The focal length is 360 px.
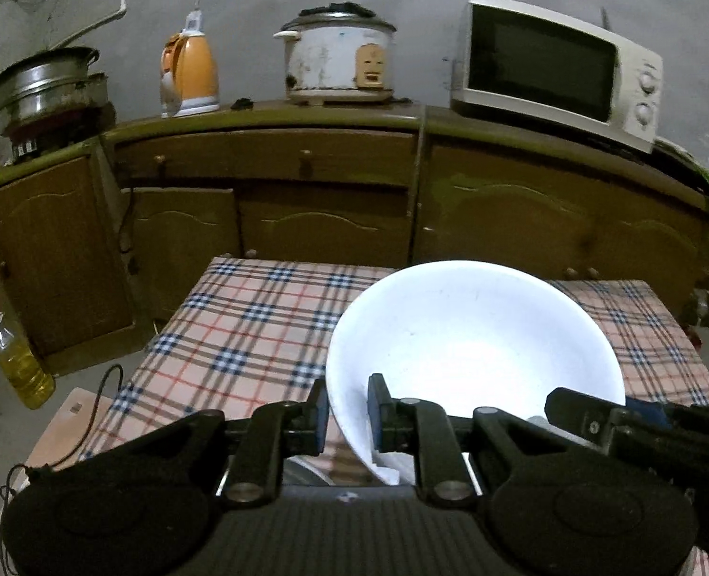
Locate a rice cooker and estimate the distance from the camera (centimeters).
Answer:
(338, 58), 60.0 centimeters

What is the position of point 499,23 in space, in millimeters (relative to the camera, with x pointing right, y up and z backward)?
(253, 468, -456)

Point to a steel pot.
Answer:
[42,87]

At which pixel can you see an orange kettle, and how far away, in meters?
(189,71), 0.617 meters

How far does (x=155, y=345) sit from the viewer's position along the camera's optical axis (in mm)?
376

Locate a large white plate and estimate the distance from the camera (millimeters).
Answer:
(476,343), 211 millimeters

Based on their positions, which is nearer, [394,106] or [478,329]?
[478,329]

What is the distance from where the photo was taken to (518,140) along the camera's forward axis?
50.4 centimetres

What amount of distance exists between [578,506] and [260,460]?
6.7 centimetres

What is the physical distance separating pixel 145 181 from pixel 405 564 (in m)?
0.847

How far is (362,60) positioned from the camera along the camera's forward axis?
0.608 m

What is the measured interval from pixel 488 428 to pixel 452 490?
2.9cm

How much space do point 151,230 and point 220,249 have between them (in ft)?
0.655

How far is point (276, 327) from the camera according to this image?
42.4cm

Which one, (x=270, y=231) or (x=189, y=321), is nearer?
(x=189, y=321)

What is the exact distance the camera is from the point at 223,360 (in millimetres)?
371

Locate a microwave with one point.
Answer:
(555,71)

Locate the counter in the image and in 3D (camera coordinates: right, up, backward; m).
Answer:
(257, 324), at (-0.120, -0.044, -0.427)

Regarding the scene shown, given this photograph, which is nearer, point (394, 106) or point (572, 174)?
point (572, 174)

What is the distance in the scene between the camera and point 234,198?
0.660 m

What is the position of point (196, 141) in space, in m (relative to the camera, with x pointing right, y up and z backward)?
(-0.303, 0.288, -0.598)

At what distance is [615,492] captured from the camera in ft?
0.155

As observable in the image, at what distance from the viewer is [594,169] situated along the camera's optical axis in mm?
496
